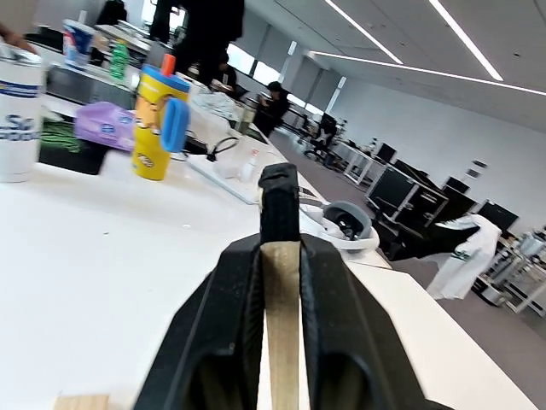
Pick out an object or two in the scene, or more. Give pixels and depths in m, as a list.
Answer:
- leg (281, 291): 0.085 m

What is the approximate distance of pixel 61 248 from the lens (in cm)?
31.2

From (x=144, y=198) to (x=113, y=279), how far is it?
0.709 ft

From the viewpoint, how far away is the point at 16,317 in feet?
0.757

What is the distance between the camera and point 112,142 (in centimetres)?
57.1

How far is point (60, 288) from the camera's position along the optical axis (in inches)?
10.76

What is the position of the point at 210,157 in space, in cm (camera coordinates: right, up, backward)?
(-19.7, 19.0, -74.2)

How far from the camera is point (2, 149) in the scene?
334 mm

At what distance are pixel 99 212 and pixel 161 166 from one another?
192 mm

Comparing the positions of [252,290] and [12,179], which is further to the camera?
[12,179]

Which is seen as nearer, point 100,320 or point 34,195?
point 100,320

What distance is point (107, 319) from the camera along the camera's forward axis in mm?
268

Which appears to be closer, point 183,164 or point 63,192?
point 63,192

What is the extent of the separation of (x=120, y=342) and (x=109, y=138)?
0.483 m

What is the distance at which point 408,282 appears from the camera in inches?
28.36

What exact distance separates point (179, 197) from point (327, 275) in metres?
0.534

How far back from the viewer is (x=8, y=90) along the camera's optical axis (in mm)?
303

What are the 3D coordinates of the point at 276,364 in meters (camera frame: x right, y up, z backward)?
(-0.001, -0.046, -0.085)
